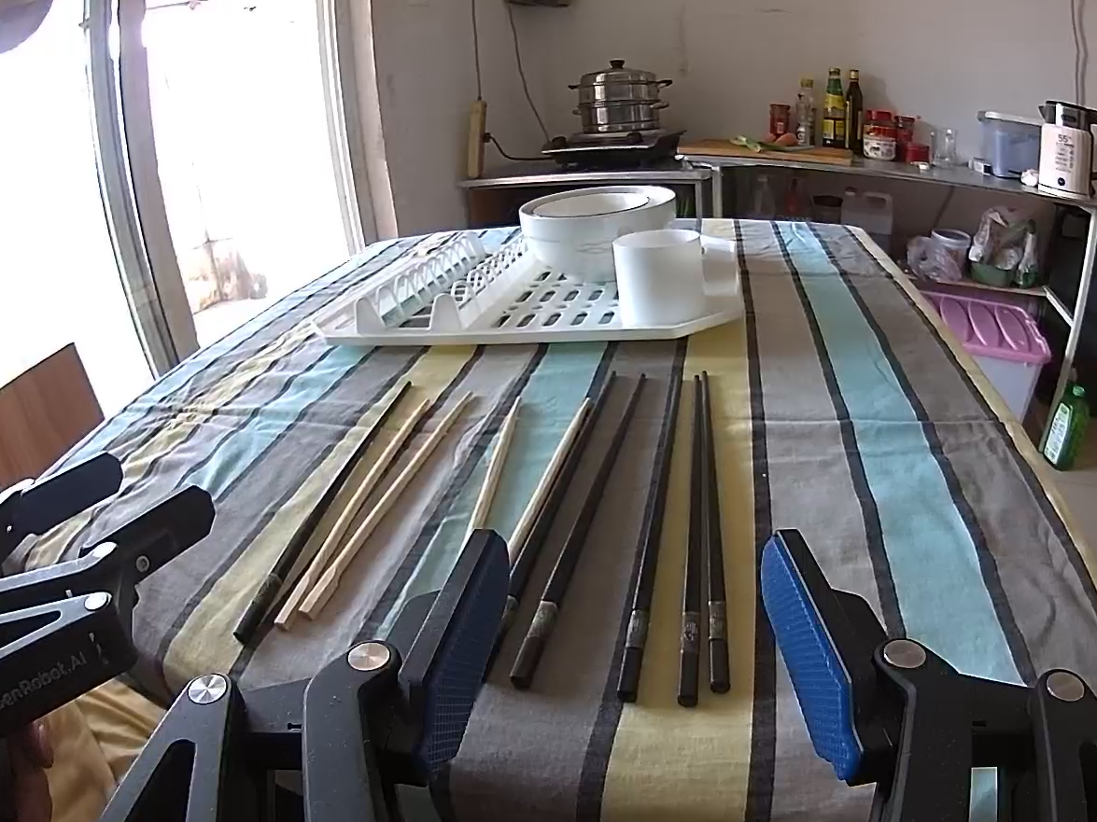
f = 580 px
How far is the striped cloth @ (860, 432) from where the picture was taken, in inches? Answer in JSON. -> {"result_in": 12}
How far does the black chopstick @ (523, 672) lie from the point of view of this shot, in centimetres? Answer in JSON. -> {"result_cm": 18}
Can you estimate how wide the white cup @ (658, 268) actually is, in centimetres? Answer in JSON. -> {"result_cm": 6}
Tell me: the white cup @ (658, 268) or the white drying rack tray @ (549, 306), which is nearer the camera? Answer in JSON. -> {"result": "white cup"}
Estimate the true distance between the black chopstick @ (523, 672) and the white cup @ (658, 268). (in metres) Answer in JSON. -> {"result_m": 0.30}
